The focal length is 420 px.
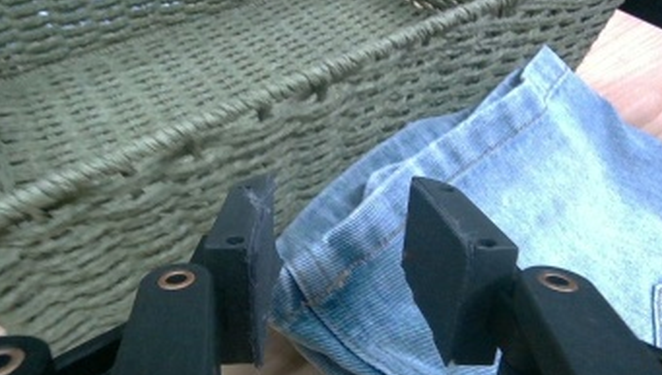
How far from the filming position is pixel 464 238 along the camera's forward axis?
80 millimetres

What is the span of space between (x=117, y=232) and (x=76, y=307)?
0.133ft

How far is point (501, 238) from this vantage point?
80 millimetres

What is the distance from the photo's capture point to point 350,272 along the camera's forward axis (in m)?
0.149

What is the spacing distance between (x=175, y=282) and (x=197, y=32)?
353 millimetres

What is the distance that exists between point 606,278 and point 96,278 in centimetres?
20.1

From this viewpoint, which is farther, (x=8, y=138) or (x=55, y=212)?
(x=8, y=138)

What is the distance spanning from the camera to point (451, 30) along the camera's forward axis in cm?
18.6

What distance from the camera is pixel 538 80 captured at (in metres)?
0.217

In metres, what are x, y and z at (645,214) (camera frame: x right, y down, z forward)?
(0.144, 0.013, 0.202)

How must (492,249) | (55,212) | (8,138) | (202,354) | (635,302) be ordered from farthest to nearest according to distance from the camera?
1. (8,138)
2. (635,302)
3. (55,212)
4. (492,249)
5. (202,354)

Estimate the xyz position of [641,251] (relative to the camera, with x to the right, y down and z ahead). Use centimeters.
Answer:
(13.4, 2.8, 19.0)

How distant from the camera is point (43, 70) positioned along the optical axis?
32.3 cm

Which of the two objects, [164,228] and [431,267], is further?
[164,228]

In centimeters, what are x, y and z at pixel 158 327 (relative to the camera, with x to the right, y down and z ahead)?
(-2.5, 2.0, 5.9)

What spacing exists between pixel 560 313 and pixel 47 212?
12.7 cm

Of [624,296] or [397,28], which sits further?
[397,28]

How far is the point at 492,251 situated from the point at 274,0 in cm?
40.1

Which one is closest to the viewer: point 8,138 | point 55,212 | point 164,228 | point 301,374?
point 55,212

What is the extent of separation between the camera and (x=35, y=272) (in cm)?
12.8

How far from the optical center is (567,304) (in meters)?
0.067

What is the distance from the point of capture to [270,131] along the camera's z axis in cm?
15.2

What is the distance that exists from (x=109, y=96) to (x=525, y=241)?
29.5 centimetres
